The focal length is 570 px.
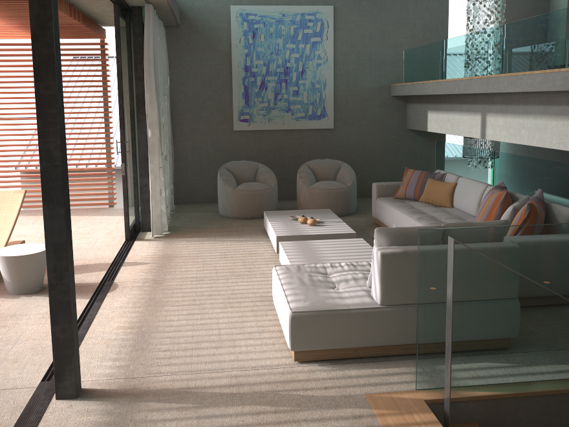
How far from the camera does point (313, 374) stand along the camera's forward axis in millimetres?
3706

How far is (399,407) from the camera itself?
3.32m

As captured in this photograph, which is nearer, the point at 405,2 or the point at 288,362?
the point at 288,362

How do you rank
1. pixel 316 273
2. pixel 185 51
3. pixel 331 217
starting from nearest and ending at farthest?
pixel 316 273 → pixel 331 217 → pixel 185 51

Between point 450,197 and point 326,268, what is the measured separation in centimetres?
304

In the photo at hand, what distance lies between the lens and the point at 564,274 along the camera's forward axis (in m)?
3.49

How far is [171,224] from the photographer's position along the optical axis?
26.7ft

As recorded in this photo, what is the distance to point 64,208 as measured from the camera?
321 cm

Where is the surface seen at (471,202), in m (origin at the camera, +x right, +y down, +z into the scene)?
(2.12, -0.13, 6.54)

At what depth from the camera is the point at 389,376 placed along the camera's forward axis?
368cm

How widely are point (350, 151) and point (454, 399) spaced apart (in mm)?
6841

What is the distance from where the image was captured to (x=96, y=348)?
4114 mm

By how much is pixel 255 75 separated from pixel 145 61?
9.18 ft

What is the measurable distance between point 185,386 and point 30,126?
15471 mm

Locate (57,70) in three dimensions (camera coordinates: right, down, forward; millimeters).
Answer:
(-1254, -789, 3082)

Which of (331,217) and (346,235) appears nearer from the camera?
(346,235)

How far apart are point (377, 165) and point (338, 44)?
2198 mm

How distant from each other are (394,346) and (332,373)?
0.50 meters

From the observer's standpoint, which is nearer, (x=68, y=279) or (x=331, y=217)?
(x=68, y=279)

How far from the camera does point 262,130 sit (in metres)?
9.64

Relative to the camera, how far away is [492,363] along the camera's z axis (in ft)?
11.6

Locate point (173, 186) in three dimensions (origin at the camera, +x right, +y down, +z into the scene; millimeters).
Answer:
(-1880, -456, 9636)

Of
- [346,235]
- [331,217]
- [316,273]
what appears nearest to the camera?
[316,273]
